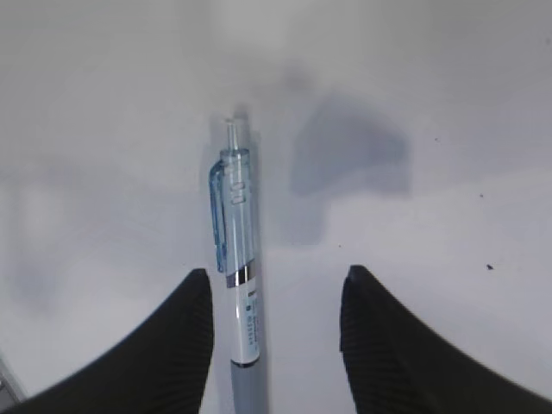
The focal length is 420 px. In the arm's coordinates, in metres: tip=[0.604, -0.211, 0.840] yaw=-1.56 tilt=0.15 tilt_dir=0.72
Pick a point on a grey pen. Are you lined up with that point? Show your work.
Grey pen: at (230, 172)
Spot straight below the gripper: (283, 219)
Gap right in the image ≈ -0.019 m
Gap up in the image ≈ 0.020 m
Image right, in the arm's axes = (cos(yaw), sin(yaw)) = (cos(-1.56), sin(-1.56)) = (0.011, -1.000)
Image up, in the arm's axes = (-sin(yaw), cos(yaw)) = (1.000, 0.011)
Move = gap right × image right + gap up × image up = -0.019 × (0.011, -1.000) + 0.020 × (1.000, 0.011) = (0.020, 0.019) m
Target = tip + move = (0.604, -0.211) + (0.020, 0.019) = (0.624, -0.192) m
Distance to move = √(0.020² + 0.019²) = 0.028 m
Lined up (within 0.02 m)? 0.028 ≥ 0.02, so no
